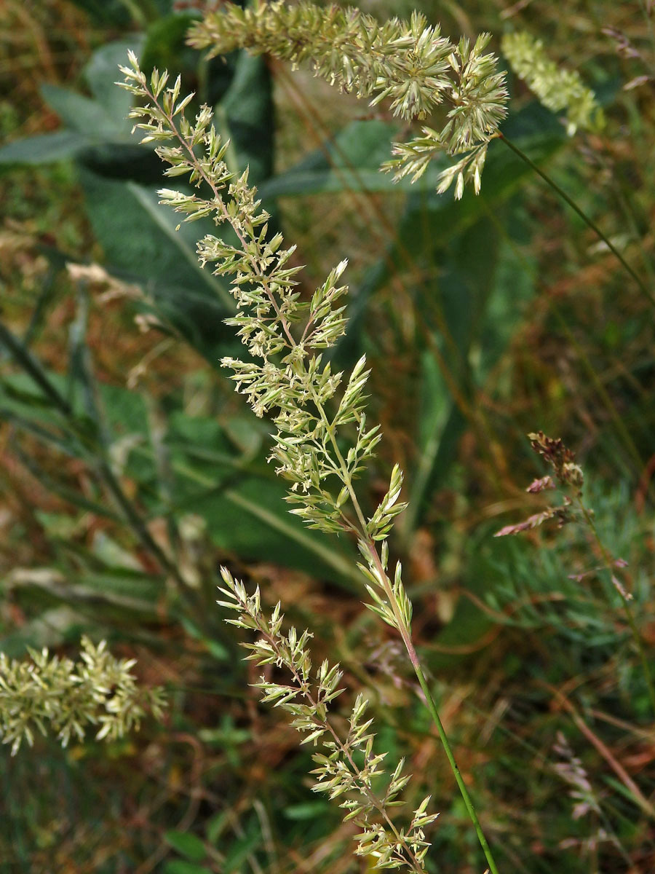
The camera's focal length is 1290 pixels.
Prompt: Find the distance between the small flower cluster at (547, 482) and the flowering panicle at (282, 337).
Response: 6.1cm

Prompt: Is the flowering panicle at (282, 337) more remote from the camera than the small flower cluster at (547, 482)? True or false?
Response: false

Prompt: What distance is the spot at (258, 269) from the camera at?
Response: 18.7cm

Prompt: What's the 3D distance the spot at (258, 269) to the spot at (549, 577)?
Response: 16.6cm

Prompt: Which is closer: the spot at (292, 387), the spot at (549, 577)?
Response: the spot at (292, 387)

